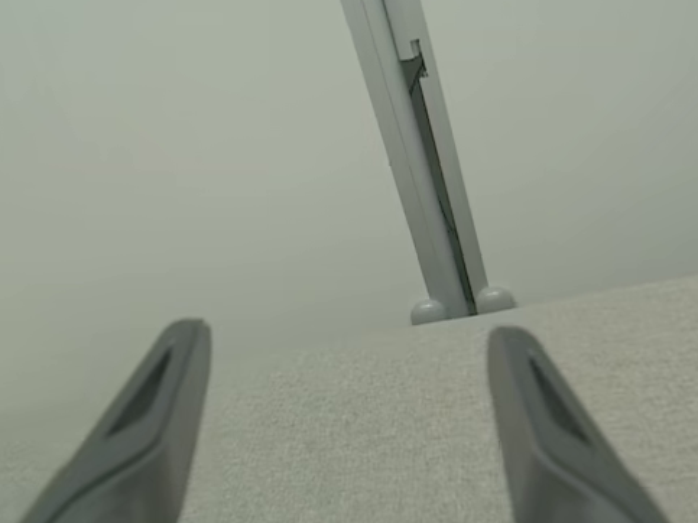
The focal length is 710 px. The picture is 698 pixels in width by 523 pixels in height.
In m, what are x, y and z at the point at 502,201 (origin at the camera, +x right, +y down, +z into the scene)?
(0.150, -0.058, 0.693)

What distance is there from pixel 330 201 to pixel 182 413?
645mm

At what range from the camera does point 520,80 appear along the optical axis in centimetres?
64.3

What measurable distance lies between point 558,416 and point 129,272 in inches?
30.45

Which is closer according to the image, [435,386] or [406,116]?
[435,386]

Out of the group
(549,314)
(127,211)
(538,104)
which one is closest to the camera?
(549,314)

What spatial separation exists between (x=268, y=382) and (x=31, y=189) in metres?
0.488

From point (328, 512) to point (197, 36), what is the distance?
52.3 centimetres

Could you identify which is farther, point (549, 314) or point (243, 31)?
point (243, 31)

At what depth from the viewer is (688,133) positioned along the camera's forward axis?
0.632 meters

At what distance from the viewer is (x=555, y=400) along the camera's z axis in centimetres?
9.0

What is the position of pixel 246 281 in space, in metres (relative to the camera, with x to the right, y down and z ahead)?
(-0.113, 0.022, 0.786)

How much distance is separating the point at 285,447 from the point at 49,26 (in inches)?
21.66

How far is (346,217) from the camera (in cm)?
73.3

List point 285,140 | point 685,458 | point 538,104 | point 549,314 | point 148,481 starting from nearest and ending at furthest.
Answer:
point 148,481, point 685,458, point 549,314, point 538,104, point 285,140

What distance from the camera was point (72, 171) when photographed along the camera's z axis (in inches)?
30.38

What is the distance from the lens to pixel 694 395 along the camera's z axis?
11.73 inches

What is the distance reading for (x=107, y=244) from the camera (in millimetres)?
801

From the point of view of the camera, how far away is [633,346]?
0.349 meters

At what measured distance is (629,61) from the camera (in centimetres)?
61.8

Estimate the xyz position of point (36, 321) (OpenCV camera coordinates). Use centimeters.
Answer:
(-38.2, 7.3, 86.5)

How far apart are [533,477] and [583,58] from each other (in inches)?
23.96
